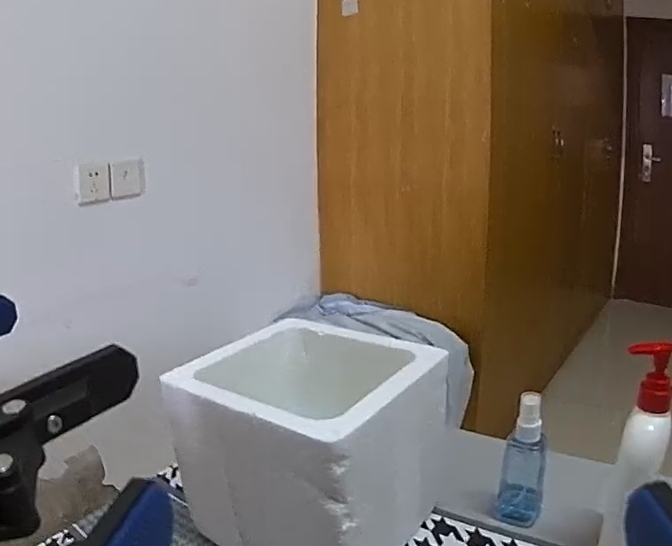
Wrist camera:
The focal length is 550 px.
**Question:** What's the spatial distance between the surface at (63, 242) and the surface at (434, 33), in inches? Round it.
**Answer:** Roughly 44 inches in a straight line.

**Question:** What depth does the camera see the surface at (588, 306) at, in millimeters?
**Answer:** About 2858 millimeters from the camera.

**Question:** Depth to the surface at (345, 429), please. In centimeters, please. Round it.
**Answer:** About 34 centimeters from the camera.

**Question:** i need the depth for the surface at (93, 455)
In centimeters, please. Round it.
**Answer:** Around 120 centimeters.

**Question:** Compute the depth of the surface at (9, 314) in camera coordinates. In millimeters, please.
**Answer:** It's roughly 224 millimeters from the lens.

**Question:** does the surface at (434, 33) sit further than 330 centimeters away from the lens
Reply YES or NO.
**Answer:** NO.

